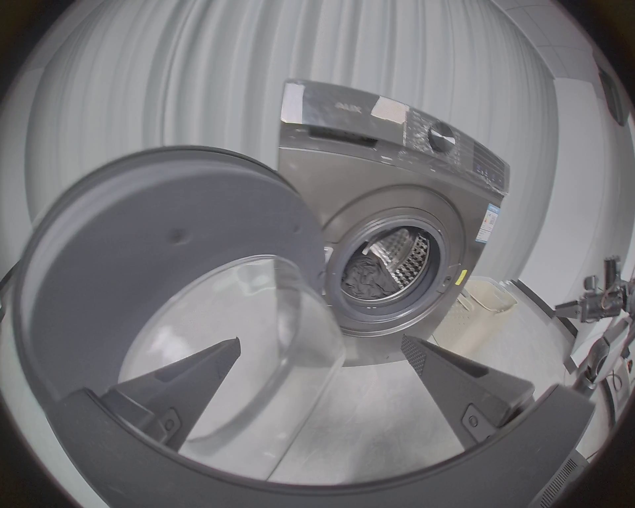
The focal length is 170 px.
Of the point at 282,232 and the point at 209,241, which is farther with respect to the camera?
the point at 282,232

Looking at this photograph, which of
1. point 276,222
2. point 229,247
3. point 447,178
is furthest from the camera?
point 447,178

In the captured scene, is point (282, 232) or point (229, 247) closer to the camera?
point (229, 247)

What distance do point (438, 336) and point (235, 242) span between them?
1041 mm

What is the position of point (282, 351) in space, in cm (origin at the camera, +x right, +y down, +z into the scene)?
(-6.1, 17.6, 28.4)

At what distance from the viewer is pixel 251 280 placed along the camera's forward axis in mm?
156

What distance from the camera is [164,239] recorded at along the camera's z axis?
7.4 centimetres

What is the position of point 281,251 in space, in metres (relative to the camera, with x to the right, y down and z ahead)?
(-0.038, -0.003, 0.184)

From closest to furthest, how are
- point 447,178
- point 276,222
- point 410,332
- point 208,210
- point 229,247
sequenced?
point 208,210 → point 229,247 → point 276,222 → point 447,178 → point 410,332

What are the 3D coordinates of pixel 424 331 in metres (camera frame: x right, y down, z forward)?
(0.401, 0.287, 0.543)

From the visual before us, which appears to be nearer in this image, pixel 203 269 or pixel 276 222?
pixel 203 269

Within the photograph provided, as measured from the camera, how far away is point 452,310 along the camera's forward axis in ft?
2.229

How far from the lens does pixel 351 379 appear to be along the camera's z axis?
1.914ft

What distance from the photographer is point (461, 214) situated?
333 mm

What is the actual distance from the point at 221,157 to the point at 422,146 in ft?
1.086

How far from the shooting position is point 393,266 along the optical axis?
24.80 inches

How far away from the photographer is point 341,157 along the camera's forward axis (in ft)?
0.892

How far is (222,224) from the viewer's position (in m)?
0.107

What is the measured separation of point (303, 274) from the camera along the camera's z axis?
25.4cm

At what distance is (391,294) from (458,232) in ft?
0.982

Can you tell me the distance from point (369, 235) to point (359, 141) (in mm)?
184

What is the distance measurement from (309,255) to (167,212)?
0.193 m

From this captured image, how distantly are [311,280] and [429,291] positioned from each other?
1.262ft
